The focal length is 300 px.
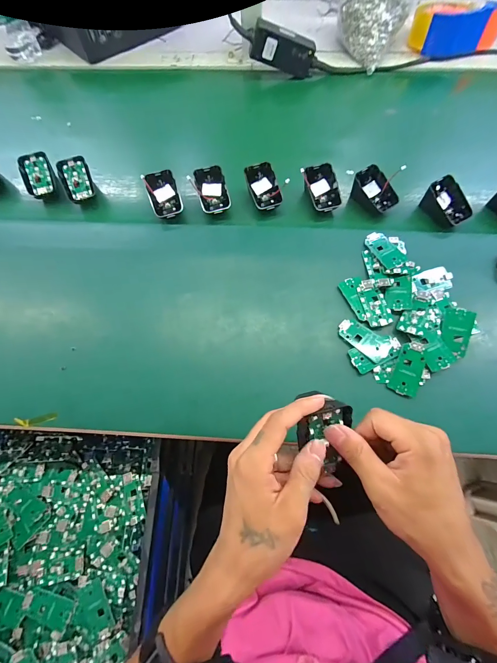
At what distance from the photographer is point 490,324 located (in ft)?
1.292

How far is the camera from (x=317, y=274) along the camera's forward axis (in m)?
0.418

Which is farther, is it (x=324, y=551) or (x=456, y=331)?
(x=324, y=551)

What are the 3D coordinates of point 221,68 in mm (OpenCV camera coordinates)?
(-55, -537, 622)

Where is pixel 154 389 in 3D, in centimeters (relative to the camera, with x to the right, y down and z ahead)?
(-11.5, 7.1, 37.2)

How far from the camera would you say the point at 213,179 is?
0.459 meters

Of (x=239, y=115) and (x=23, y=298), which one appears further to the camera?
(x=239, y=115)

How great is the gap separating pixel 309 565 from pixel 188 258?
0.456 meters

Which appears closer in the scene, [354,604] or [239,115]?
[354,604]

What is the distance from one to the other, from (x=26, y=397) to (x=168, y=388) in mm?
170

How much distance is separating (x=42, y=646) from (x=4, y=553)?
0.122m

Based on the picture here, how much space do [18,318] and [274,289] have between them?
343 mm

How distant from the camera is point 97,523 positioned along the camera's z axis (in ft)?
1.333

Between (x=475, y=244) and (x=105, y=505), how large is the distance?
0.640 meters

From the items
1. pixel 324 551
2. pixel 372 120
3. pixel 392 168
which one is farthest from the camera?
pixel 392 168

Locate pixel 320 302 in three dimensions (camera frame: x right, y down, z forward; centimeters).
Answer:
(9.5, -3.9, 40.3)

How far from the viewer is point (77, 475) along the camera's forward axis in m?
0.432

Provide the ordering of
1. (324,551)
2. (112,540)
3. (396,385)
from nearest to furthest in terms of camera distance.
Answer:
(396,385)
(112,540)
(324,551)

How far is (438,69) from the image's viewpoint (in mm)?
627

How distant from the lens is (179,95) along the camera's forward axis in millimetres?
643

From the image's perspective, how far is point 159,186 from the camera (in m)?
0.460

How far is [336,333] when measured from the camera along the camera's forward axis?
0.387 metres

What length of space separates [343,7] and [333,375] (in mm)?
687
